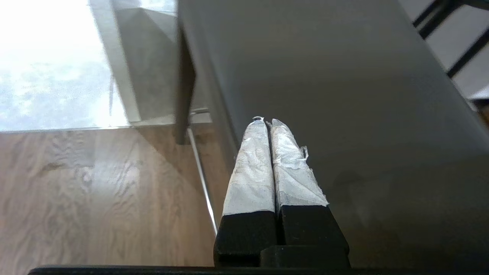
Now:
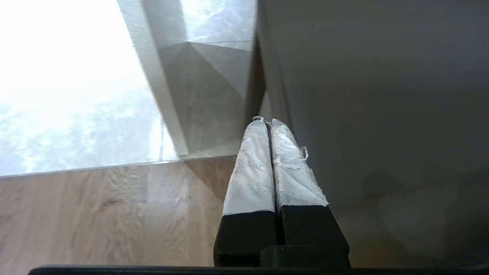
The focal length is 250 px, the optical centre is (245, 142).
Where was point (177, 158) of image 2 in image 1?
[128, 124]
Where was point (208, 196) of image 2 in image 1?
[160, 162]
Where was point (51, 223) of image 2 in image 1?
out of view
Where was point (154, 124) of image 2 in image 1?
[103, 89]
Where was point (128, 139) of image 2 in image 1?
[73, 102]
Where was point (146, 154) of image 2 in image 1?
[93, 119]
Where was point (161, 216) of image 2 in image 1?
[109, 181]
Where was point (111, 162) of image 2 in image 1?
[52, 125]
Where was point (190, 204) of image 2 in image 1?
[141, 169]
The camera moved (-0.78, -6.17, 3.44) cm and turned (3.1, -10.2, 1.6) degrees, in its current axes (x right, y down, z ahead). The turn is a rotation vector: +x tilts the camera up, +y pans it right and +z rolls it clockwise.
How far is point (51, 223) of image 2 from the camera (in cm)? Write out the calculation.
Same point in image 1: out of view, so can't triangulate
Depth by eye ≈ 74.8 cm
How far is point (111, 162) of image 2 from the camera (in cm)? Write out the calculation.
Same point in image 1: (52, 125)
Lens distortion: small
Corrected for the turn = (52, 125) rotated by (-3.1, 10.2, -1.6) degrees = (115, 144)
Shift in y = 144 - 162 = -18 px
Pixels from centre = 144 - 142 = 2 px
Depth = (focal length * move down - pixels from centre * move ahead) / shift = (250 * (-6.17) - 2 * 3.44) / (-18) = (-1542.5 - 6.88) / (-18) = -1549.38 / (-18) = 86.1 cm
